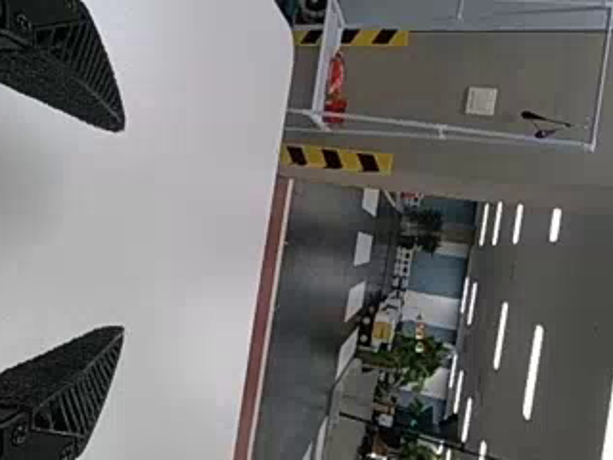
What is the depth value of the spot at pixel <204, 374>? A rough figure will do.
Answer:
Approx. 44 cm.
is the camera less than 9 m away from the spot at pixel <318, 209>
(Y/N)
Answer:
Y.
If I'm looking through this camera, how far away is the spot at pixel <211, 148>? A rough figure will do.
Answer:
Approx. 39 cm.
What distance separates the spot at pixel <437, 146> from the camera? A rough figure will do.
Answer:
Approx. 201 cm.
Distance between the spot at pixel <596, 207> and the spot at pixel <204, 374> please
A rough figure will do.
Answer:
Approx. 248 cm.
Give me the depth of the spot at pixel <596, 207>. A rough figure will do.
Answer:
Approx. 227 cm.
